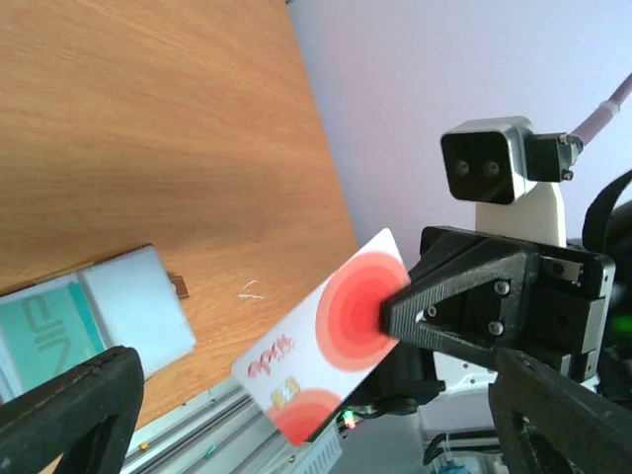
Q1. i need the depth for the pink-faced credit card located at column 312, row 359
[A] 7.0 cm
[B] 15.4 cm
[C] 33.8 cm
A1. B

